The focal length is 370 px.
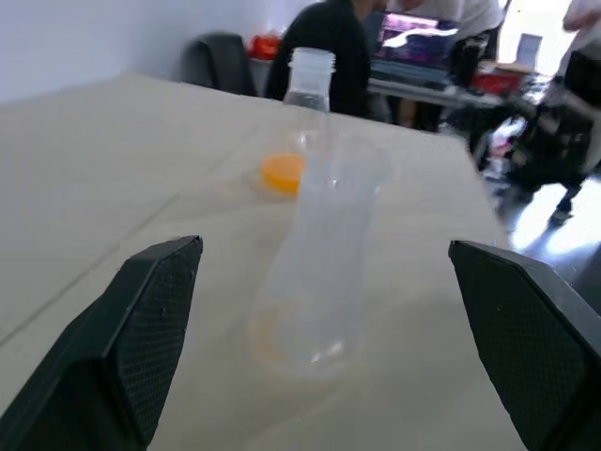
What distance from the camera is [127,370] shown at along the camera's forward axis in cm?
6.0

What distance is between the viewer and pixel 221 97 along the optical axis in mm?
755

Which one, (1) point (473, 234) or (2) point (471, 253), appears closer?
(2) point (471, 253)

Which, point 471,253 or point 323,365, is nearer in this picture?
point 471,253

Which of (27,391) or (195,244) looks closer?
(27,391)

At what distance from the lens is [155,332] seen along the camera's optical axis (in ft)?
0.228

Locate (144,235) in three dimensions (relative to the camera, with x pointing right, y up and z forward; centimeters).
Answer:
(-13.6, -0.7, 32.1)

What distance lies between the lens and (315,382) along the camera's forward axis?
22.2 centimetres

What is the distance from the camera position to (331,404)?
0.212 metres

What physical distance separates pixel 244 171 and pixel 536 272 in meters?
0.409

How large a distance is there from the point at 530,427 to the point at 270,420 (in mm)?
156

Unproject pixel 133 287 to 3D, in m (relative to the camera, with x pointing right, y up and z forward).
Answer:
(-0.030, -0.011, 0.067)

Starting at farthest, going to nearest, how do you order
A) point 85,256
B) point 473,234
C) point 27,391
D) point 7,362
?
1. point 473,234
2. point 85,256
3. point 7,362
4. point 27,391

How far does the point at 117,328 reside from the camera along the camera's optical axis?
0.059m

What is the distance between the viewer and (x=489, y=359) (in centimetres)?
8.2

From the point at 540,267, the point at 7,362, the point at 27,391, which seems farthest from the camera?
the point at 7,362

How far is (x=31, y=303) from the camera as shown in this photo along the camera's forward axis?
24.2cm

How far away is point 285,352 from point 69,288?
0.158 metres

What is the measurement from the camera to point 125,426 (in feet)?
0.204

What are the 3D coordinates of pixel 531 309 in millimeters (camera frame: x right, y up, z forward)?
(43, -15, 68)

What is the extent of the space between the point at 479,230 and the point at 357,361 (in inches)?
10.36

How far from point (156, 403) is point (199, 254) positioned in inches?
1.60

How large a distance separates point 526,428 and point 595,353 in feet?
0.075
